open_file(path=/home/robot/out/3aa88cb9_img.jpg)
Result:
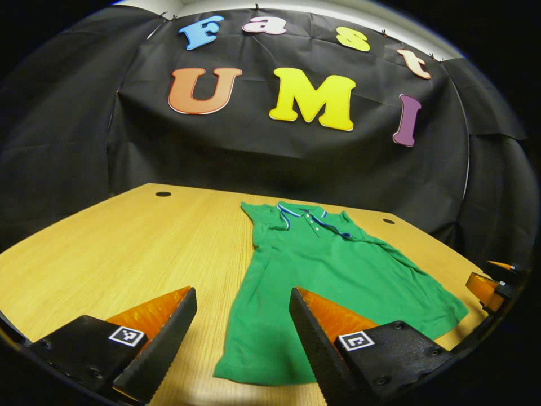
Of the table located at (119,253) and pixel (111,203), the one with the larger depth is pixel (111,203).
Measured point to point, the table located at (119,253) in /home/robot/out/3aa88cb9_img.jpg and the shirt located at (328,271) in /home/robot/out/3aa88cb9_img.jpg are 13.2 inches apart.
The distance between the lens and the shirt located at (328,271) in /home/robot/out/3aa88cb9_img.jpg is 10.4 inches.
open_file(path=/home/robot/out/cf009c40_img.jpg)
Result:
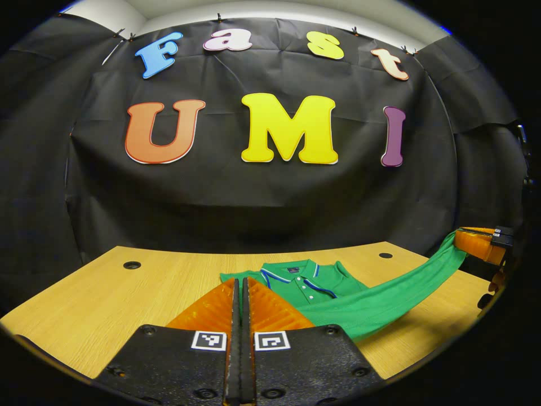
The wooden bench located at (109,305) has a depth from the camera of 7.1 inches.
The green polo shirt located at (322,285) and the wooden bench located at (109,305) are 18.5 inches apart.
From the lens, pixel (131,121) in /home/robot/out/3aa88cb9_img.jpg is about 21.1 inches away.
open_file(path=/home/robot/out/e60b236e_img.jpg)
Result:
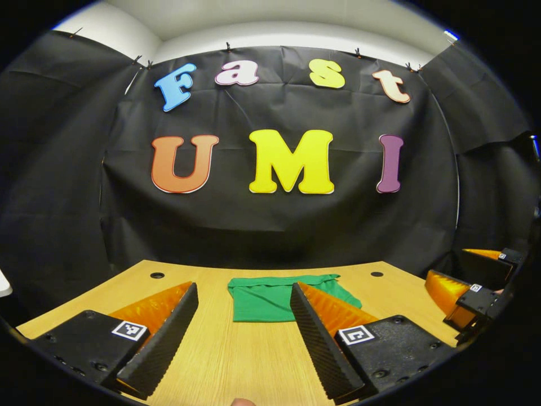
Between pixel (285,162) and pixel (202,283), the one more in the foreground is pixel (202,283).
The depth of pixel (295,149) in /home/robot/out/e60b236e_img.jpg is 26.8 inches.
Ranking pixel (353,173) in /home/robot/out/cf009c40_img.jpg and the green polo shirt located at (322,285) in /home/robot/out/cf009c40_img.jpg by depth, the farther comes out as pixel (353,173) in /home/robot/out/cf009c40_img.jpg.
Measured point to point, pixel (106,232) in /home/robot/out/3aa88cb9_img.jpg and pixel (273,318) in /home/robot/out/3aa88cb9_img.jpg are 13.2 inches apart.
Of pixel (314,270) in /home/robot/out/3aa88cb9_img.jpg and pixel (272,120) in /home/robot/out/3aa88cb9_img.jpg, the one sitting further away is pixel (272,120) in /home/robot/out/3aa88cb9_img.jpg.
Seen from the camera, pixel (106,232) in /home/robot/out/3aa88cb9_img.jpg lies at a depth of 9.1 inches.
